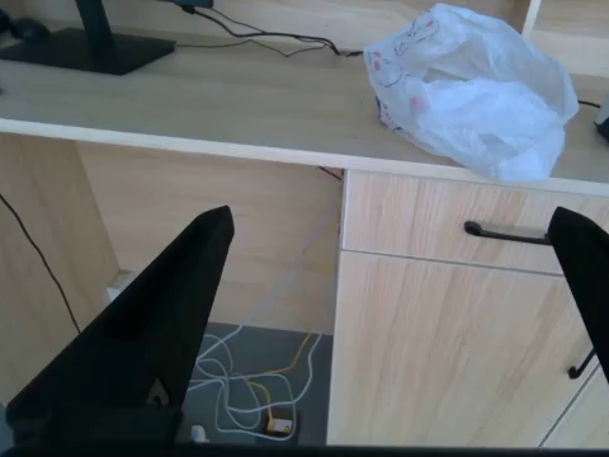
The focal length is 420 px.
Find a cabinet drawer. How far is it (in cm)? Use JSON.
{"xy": [407, 213], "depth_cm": 54.3}
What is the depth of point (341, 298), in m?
0.64
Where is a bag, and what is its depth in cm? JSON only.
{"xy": [475, 94], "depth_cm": 44.6}
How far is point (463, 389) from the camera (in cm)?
76.3
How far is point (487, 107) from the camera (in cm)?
45.0
